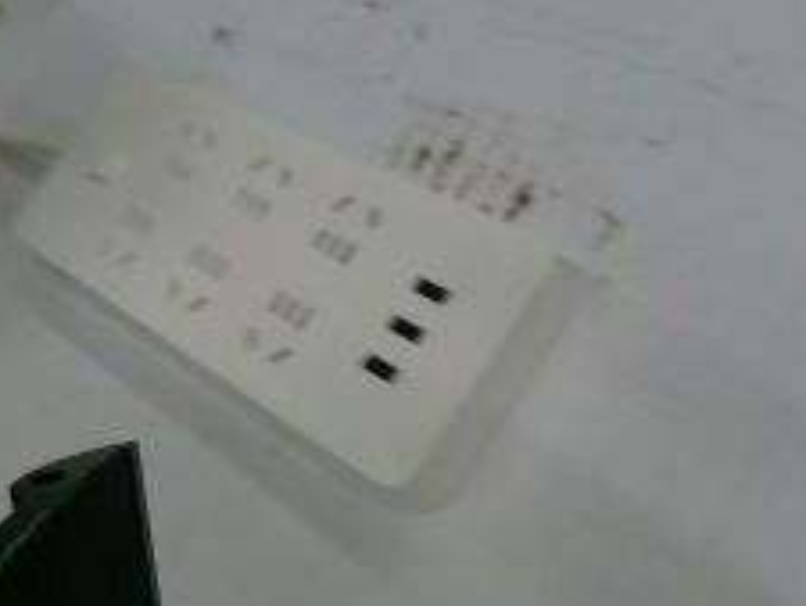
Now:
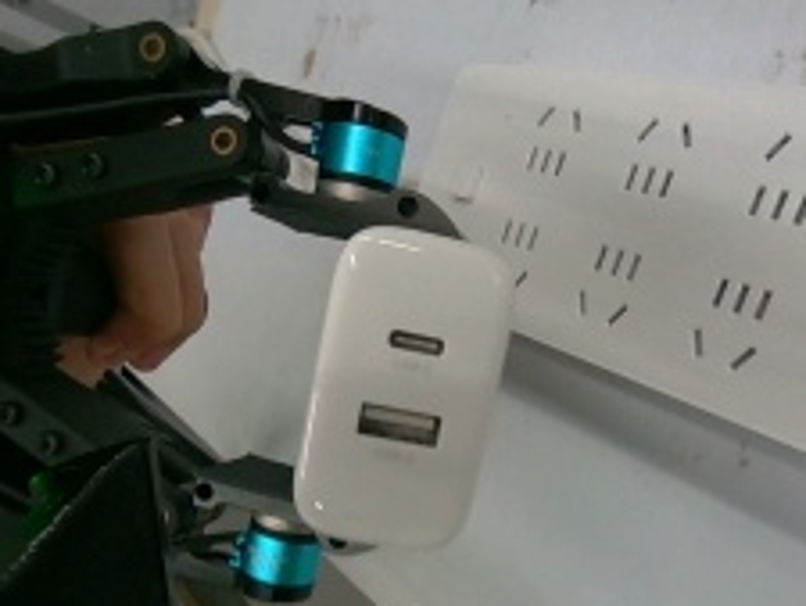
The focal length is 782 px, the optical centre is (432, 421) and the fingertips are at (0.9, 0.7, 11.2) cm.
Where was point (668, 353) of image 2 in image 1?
[229, 344]
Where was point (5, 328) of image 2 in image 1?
out of view
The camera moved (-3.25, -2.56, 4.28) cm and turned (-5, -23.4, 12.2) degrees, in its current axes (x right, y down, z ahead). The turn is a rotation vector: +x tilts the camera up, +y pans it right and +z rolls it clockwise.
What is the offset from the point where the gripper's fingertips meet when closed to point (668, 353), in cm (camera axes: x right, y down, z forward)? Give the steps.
Same point in image 1: (229, 344)
Lens distortion: small
Without the rotation = (229, 344) rotated by (5, 23.4, -12.2) degrees = (532, 287)
Parallax in x = 532 − 668 = -136 px
Pixels from centre = 532 − 432 = 100 px
Depth = (focal length × move right − pixels from centre × move ahead) ÷ parallax = (782 × (-3.25) − 100 × 4.28) ÷ (-136) = (-2541.5 − 428) ÷ (-136) = -2969.5 ÷ (-136) = 21.8 cm
Right of the camera = (x − centre x) × depth ÷ focal length = (668 − 432) × 21.8 ÷ 782 = 6.6 cm
Down from the camera = (y − centre y) × depth ÷ focal length = (353 − 421) × 21.8 ÷ 782 = -1.9 cm
From the fingertips = (right, down, depth) − fingertips = (6.6, -1.9, 21.8) − (0.9, 0.7, 11.2) = (5.7, -2.6, 10.6) cm
If I closed now, would that point be between the fingertips? no
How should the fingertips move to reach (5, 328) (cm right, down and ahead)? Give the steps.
Same point in image 1: out of view, so can't triangulate
Estimated depth ≈ 15.5 cm
Right of the camera = (x − centre x) × depth ÷ focal length = (5 − 432) × 15.5 ÷ 782 = -8.5 cm
Down from the camera = (y − centre y) × depth ÷ focal length = (328 − 421) × 15.5 ÷ 782 = -1.8 cm
From the fingertips = (right, down, depth) − fingertips = (-8.5, -1.8, 15.5) − (0.9, 0.7, 11.2) = (-9.4, -2.5, 4.3) cm
If I closed now, would that point be between the fingertips? no
